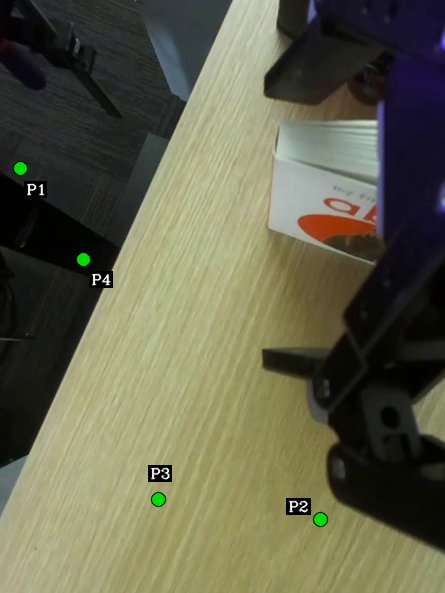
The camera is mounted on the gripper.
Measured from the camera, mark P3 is 25.1 centimetres away.
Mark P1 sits 116.7 centimetres from the camera.
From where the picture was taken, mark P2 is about 24.2 centimetres away.
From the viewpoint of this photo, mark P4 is 83.9 centimetres away.
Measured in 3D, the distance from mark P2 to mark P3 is 8.9 centimetres.
